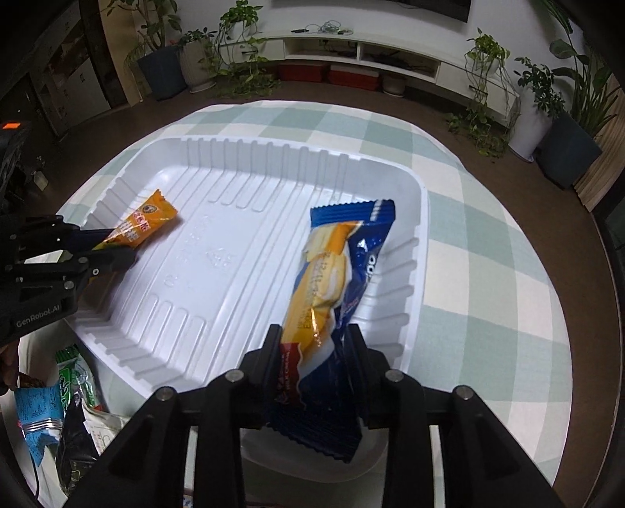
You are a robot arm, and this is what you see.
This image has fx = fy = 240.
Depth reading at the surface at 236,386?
2.7 in.

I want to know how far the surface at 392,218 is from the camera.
4.9 in.

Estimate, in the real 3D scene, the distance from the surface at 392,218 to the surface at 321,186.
3.0 in.

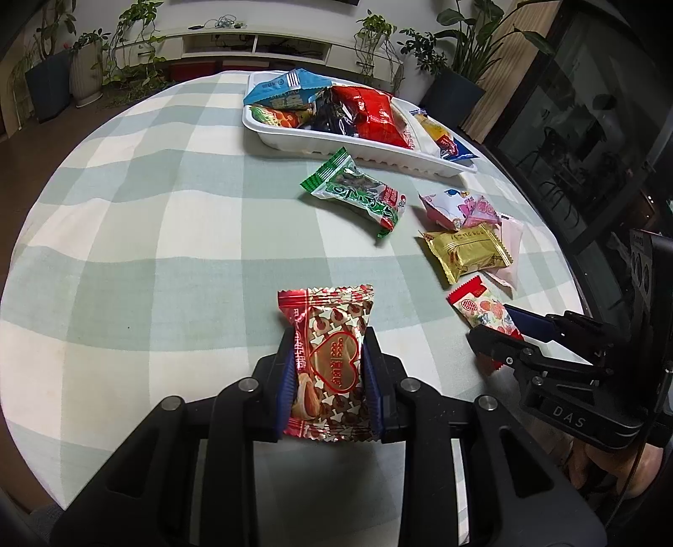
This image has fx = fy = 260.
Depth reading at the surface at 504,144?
84.9 in.

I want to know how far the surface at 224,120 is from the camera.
8.9 in.

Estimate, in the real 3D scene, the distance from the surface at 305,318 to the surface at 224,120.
9.2 in.

